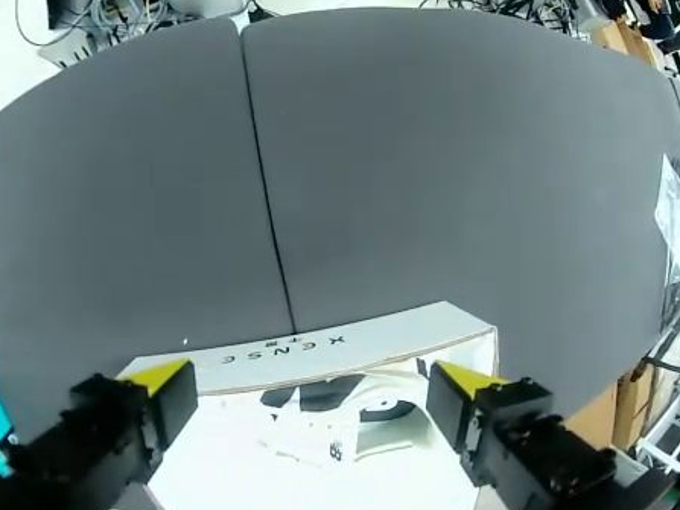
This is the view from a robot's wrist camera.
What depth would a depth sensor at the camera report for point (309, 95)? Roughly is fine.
12 inches
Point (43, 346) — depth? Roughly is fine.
11 inches
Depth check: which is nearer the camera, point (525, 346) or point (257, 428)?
Point (257, 428)
